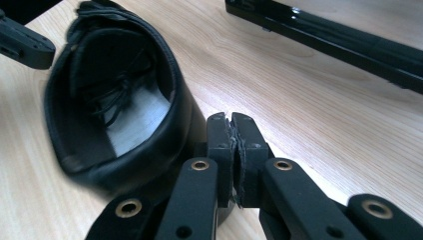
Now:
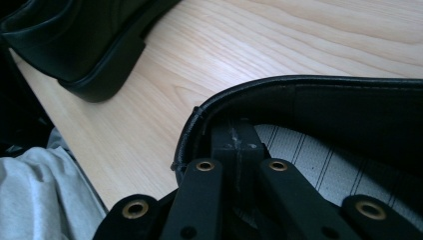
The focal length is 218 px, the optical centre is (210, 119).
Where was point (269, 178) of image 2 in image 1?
on the gripper
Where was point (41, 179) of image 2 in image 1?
out of view
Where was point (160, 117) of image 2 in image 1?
out of view
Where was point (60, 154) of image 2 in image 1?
out of view
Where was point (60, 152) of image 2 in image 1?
out of view
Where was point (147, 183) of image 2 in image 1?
out of view
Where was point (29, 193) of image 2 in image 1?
out of view
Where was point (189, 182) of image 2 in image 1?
on the gripper
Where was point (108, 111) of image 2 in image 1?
out of view
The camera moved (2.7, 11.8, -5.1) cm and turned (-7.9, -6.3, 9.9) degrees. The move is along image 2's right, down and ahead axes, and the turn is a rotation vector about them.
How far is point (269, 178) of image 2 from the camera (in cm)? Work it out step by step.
Match in image 1: it moves with the camera, so can't triangulate
Depth by eye: about 6.6 cm
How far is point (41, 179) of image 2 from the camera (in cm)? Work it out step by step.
Match in image 1: out of view, so can't triangulate
Depth by eye: about 26.7 cm
